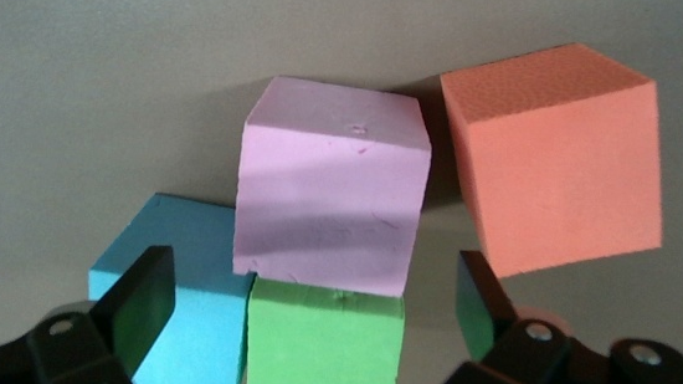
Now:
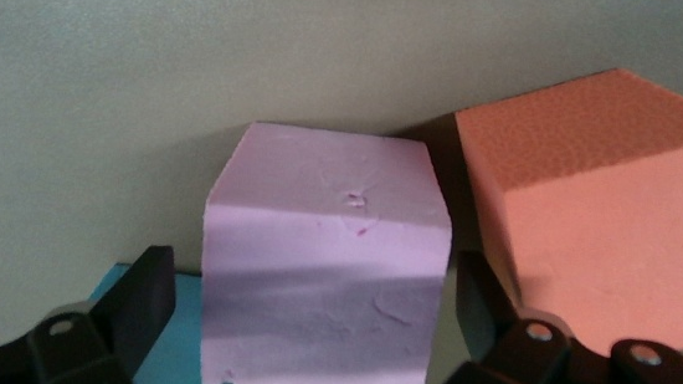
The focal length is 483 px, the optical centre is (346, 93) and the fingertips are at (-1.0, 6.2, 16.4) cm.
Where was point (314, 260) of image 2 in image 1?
[325, 171]
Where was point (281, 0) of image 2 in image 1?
out of view
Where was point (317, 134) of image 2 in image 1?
[329, 87]
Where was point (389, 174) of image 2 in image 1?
[386, 116]
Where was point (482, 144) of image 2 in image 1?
[457, 95]
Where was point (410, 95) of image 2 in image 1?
[405, 58]
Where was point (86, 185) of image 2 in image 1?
[134, 125]
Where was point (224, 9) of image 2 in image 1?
out of view
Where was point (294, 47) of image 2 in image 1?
[313, 15]
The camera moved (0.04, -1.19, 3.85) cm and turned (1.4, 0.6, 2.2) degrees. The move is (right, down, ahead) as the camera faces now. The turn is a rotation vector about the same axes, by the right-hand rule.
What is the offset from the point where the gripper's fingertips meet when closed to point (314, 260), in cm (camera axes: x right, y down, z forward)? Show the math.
In image 1: (325, 171)
Lens distortion: small
With the camera's turn undone = (325, 171) rotated by (-1.4, -0.6, -2.2) degrees = (323, 184)
Shift in y = 184 - 260 = -76 px
Pixels from centre = 184 - 93 = 91 px
Depth = (focal length · move down - pixels from centre · move ahead) / shift = (483 · (-1.19) - 91 · 3.85) / (-76) = (-574.77 - 350.35) / (-76) = -925.12 / (-76) = 12.2 cm
Right of the camera = (x - centre x) · depth / focal length = (314 - 346) · 12.2 / 483 = -0.8 cm
Down from the camera = (y - centre y) · depth / focal length = (260 - 93) · 12.2 / 483 = 4.2 cm
Offset = (right, down, depth) - fingertips = (-0.8, 4.2, 12.2) - (-1.0, 6.2, 16.4) = (0.2, -2.0, -4.2) cm
Would closing now pinch that exact spot? no
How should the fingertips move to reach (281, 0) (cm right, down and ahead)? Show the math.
In image 1: out of view, so can't triangulate
Depth by eye ≈ 16.4 cm
Right of the camera = (x - centre x) · depth / focal length = (281 - 346) · 16.4 / 483 = -2.2 cm
Down from the camera = (y - centre y) · depth / focal length = (0 - 93) · 16.4 / 483 = -3.2 cm
Offset = (right, down, depth) - fingertips = (-2.2, -3.2, 16.4) - (-1.0, 6.2, 16.4) = (-1.2, -9.4, 0.0) cm
Would closing now pinch that exact spot? no
